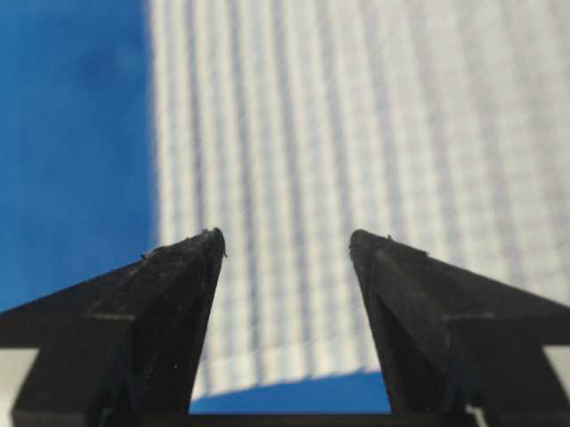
depth reading for the point at (96, 126)	35.9 centimetres.
depth reading for the towel at (356, 133)	33.1 centimetres.
depth reading for the point at (243, 366)	32.1 centimetres.
depth reading for the point at (438, 339)	9.5 centimetres.
